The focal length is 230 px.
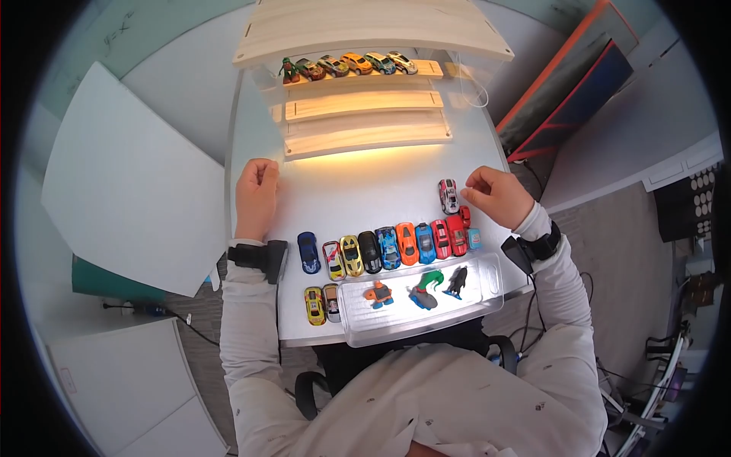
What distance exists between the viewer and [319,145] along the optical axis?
405 mm

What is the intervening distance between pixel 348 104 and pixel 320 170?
0.423ft

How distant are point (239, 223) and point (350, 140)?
0.243 metres

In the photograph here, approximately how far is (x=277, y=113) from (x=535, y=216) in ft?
1.479

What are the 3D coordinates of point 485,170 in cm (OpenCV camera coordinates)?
(17.7, -8.3, 33.3)

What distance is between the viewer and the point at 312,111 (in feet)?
1.208

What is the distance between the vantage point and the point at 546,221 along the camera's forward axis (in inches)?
10.60

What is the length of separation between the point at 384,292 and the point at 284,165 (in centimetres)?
28.8

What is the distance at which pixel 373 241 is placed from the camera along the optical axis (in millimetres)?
380

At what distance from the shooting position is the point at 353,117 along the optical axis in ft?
1.344

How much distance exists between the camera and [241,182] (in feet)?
1.061

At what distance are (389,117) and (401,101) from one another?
46mm

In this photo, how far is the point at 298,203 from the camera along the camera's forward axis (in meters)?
0.401

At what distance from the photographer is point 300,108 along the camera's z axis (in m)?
0.368

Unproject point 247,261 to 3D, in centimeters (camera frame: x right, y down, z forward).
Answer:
(-19.4, 5.9, 32.0)

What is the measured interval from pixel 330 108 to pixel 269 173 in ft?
0.510

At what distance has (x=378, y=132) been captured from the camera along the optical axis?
1.362 feet

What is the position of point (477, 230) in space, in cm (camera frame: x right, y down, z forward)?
(18.2, 1.3, 38.0)
